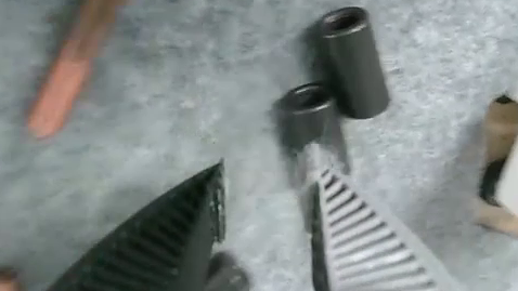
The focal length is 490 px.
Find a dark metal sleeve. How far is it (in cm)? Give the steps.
Position in the image: (355, 73)
Edges: (339, 10), (367, 118)
Size in pixels = sqrt((367 - 339)^2 + (118 - 10)^2) = 112 px
Physical size ≈ 3.7 cm
Depth = focal length * physical size / size in pixels = 490 * 3.7 / 112 = 16.2 cm
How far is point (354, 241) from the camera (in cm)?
9.5
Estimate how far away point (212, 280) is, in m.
0.192
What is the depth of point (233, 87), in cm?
16.4
